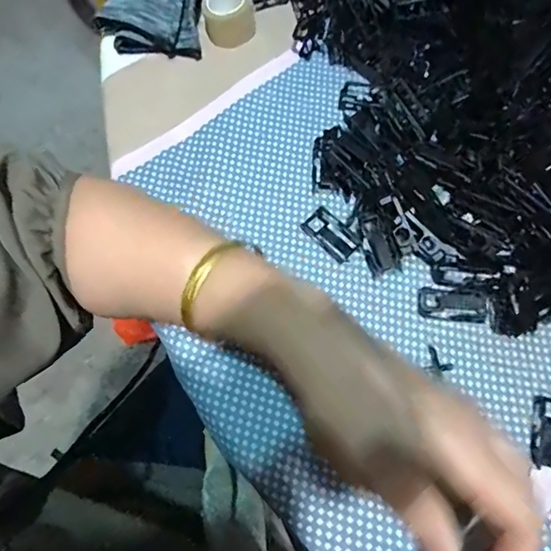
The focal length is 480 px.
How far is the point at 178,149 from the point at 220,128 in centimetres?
3.3

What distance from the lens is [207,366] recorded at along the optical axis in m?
0.286

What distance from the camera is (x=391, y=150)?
12.52 inches

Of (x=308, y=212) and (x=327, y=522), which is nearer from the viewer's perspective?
(x=327, y=522)

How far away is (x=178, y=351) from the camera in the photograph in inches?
11.53

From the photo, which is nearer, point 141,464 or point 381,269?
point 381,269

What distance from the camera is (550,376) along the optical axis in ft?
0.895

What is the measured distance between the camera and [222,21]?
367 mm

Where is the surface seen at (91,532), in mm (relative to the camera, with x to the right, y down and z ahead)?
(-98, 137, 260)

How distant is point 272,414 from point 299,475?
0.036m

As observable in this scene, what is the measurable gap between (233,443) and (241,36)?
0.298 m

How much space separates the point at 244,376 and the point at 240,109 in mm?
194

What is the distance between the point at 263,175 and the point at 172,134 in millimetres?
74

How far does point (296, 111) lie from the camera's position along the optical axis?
1.170ft

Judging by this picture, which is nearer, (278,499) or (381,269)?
(278,499)

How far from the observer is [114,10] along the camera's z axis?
0.380m

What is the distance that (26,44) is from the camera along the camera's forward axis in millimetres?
1675

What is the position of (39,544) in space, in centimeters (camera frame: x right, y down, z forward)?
(-11.4, 13.0, 23.6)

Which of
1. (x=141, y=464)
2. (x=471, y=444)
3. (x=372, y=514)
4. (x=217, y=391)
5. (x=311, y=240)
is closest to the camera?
(x=471, y=444)

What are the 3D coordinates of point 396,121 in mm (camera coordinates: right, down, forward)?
(81, -102, 318)

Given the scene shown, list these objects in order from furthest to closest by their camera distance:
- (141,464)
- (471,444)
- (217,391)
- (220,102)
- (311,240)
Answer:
(141,464) > (220,102) > (311,240) > (217,391) > (471,444)

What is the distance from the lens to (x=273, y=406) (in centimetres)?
27.4

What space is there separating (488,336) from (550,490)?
88mm
